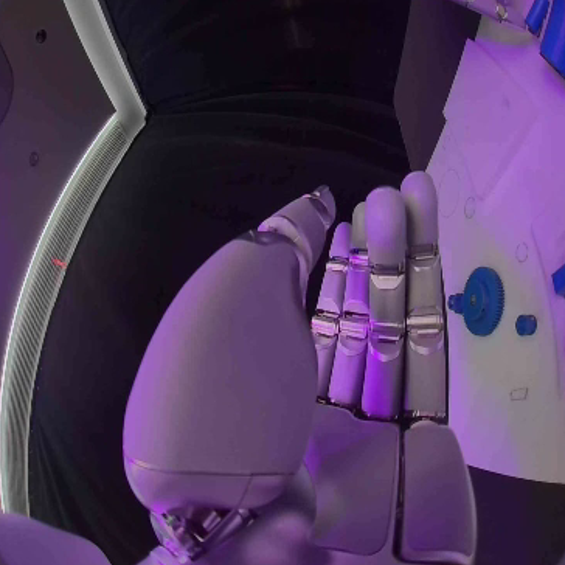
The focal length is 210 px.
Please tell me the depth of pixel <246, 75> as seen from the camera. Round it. Somewhere near 91 centimeters.
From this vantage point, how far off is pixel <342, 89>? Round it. About 83 centimeters.
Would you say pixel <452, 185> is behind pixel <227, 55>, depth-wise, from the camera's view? no
